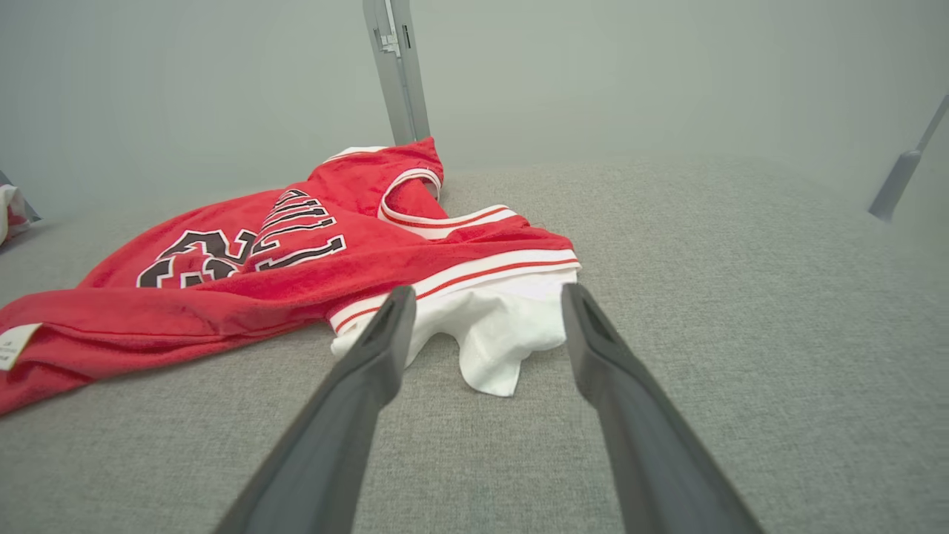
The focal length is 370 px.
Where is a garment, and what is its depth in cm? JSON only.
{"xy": [296, 253], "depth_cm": 24.4}
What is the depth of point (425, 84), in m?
0.664
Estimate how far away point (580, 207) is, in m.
0.324
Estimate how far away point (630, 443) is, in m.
0.065
